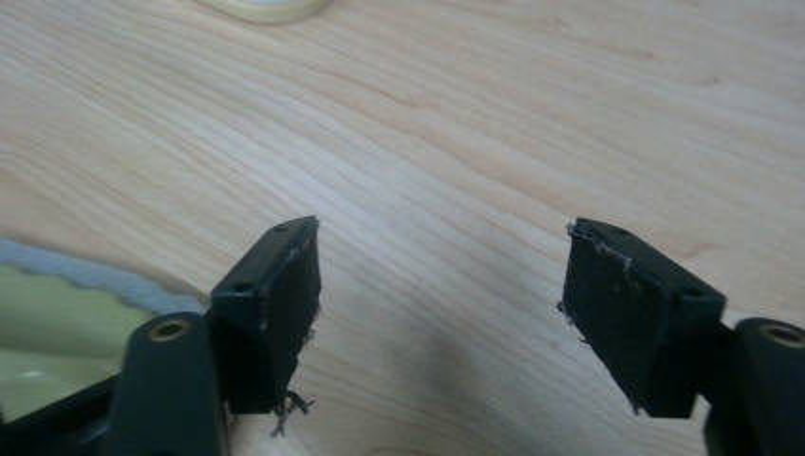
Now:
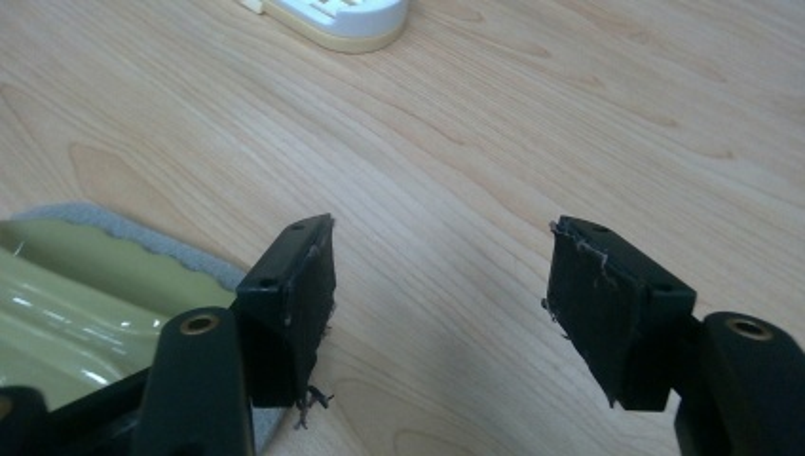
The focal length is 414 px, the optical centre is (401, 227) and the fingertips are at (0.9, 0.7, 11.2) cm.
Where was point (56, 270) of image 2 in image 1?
out of view
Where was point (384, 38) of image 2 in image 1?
[314, 3]
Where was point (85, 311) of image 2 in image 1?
out of view
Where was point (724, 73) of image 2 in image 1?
out of view
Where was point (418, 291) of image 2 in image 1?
[379, 278]
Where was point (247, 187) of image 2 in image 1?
[166, 185]
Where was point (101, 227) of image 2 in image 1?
out of view
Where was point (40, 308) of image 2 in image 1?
out of view
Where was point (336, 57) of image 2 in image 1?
[262, 30]
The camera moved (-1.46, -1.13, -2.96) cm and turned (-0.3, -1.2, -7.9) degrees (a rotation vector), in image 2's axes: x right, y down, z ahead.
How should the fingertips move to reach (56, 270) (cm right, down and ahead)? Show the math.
In image 1: out of view, so can't triangulate
Depth ≈ 14.2 cm
Right of the camera ≈ -12.0 cm
Down from the camera ≈ 1.5 cm
Offset = (right, down, depth) − fingertips = (-12.0, 1.5, 14.2) − (0.9, 0.7, 11.2) = (-12.9, 0.8, 3.0) cm
Would the fingertips close on that exact spot? no
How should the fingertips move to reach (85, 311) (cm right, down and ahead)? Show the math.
In image 1: out of view, so can't triangulate
Depth ≈ 13.5 cm
Right of the camera = (x − centre x) × depth / focal length = (85 − 401) × 13.5 / 414 = -10.3 cm
Down from the camera = (y − centre y) × depth / focal length = (311 − 227) × 13.5 / 414 = 2.7 cm
Offset = (right, down, depth) − fingertips = (-10.3, 2.7, 13.5) − (0.9, 0.7, 11.2) = (-11.2, 2.0, 2.3) cm
Would the fingertips close on that exact spot? no
